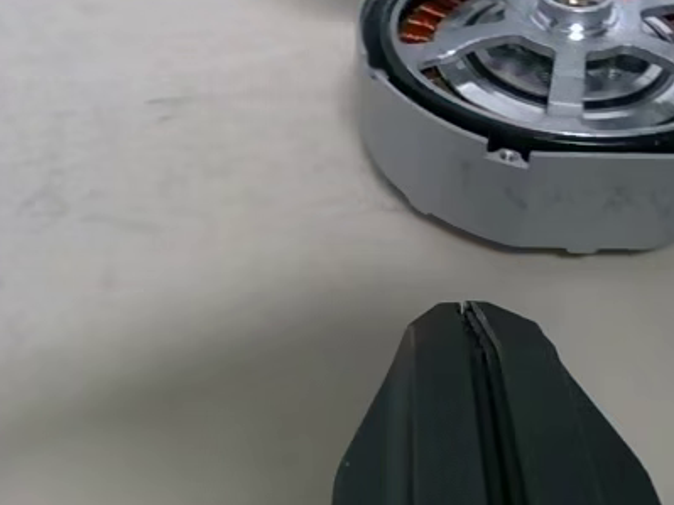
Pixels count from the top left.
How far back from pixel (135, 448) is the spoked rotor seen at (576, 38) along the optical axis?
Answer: 1.1 inches.
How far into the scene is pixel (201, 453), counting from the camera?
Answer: 4.4 inches.
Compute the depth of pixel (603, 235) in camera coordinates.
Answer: 4.9 inches.
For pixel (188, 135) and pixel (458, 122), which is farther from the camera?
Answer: Pixel (188, 135).
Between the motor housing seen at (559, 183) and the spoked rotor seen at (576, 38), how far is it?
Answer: 1.8 inches.
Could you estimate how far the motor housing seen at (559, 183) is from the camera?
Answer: 4.6 inches.
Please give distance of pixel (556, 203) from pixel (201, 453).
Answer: 3.0 inches.
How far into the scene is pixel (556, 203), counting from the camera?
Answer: 4.7 inches.
